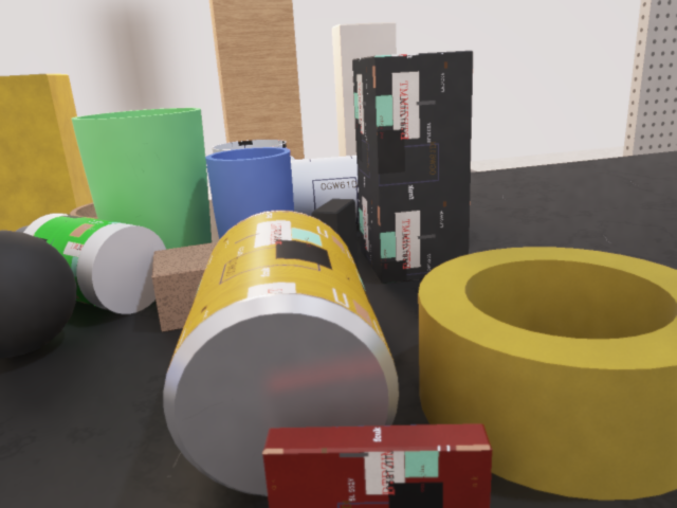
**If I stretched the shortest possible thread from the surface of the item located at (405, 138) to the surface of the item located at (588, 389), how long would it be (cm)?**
~9 centimeters.

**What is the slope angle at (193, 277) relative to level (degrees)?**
~90°.

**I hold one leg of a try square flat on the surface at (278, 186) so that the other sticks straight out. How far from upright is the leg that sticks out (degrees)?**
~89°.

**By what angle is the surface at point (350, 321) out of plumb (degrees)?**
~34°.

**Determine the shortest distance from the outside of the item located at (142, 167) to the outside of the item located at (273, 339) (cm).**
~13 centimeters.

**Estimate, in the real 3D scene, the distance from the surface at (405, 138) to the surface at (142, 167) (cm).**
~18 centimeters.

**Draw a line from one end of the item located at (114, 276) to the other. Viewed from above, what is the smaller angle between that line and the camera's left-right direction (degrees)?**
~33°.

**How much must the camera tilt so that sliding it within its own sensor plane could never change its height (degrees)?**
~71°.

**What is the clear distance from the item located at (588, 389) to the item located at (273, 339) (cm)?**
~2 centimeters.

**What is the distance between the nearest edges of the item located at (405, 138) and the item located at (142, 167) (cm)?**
~11 centimeters.

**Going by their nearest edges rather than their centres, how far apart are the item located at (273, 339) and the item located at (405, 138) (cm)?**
~8 centimeters.

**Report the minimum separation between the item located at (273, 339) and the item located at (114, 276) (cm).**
~9 centimeters.

